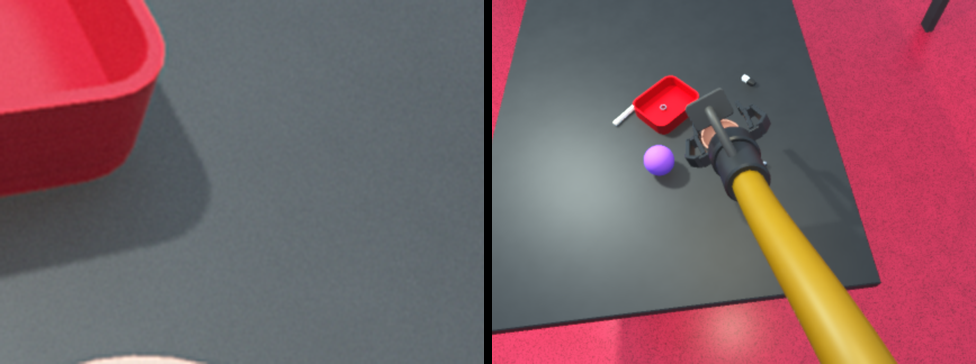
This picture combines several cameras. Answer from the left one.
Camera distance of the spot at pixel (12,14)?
28.2 centimetres

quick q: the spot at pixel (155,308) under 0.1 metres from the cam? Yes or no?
no

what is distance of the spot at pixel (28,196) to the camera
25.0 centimetres

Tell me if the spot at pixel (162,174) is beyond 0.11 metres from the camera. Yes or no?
yes

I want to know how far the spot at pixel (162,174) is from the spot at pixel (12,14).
6.0 centimetres

